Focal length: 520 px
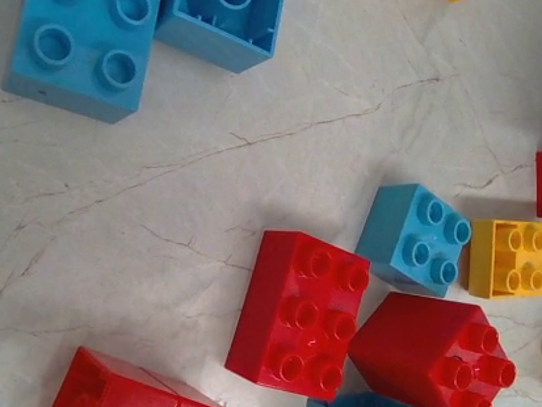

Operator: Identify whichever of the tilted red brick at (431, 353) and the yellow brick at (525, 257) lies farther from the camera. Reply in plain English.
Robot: The yellow brick is farther.
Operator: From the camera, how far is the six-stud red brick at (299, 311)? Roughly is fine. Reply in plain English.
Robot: I'd estimate 16 cm.
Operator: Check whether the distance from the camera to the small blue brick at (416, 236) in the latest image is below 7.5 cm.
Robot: No
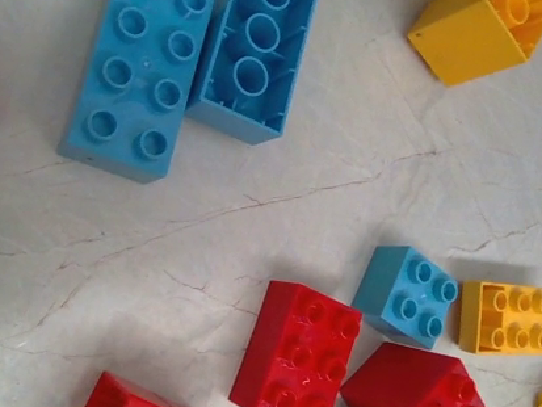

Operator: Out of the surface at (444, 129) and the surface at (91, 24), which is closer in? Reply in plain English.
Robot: The surface at (91, 24), I think.
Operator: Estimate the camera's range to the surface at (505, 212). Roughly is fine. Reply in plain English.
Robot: That's 27 cm.
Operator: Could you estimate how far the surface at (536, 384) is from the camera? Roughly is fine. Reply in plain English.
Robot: 28 cm from the camera.
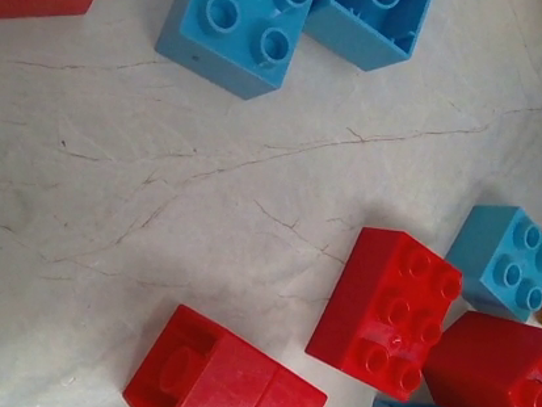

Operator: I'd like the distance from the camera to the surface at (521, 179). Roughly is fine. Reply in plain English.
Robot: Looks like 22 cm.
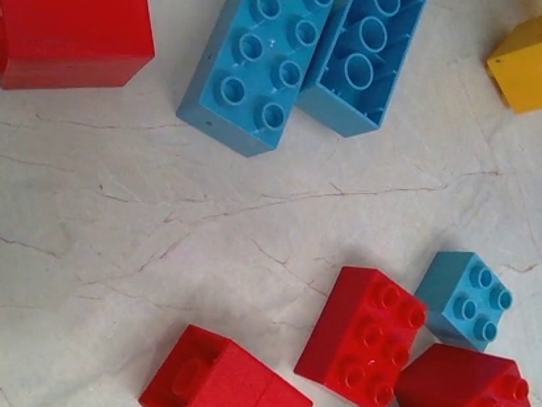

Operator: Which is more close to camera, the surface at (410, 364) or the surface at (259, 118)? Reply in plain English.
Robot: It looks like the surface at (259, 118) is nearer.
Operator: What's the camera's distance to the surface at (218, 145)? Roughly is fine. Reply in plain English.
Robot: Around 19 cm.
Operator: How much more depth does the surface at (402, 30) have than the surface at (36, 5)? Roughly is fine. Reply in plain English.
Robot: Just about 8 cm.
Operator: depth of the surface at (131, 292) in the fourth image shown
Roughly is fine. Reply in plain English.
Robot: Roughly 17 cm.
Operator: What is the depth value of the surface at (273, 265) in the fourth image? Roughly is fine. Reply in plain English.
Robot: Roughly 20 cm.
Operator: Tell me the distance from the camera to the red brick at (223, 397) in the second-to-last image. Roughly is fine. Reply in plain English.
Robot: The camera is 12 cm from the red brick at (223, 397) in the second-to-last image.
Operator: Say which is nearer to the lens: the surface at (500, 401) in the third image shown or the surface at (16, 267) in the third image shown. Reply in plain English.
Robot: The surface at (16, 267) in the third image shown, I think.
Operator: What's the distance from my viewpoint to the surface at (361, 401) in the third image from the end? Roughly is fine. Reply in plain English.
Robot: Its depth is about 20 cm.
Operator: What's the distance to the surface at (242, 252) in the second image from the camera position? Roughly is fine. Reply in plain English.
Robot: Approximately 19 cm.
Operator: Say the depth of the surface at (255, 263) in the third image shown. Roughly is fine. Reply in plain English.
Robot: 16 cm or so.
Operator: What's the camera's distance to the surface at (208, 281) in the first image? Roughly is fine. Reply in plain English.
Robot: Approximately 16 cm.
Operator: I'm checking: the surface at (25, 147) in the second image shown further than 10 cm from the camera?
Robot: Yes
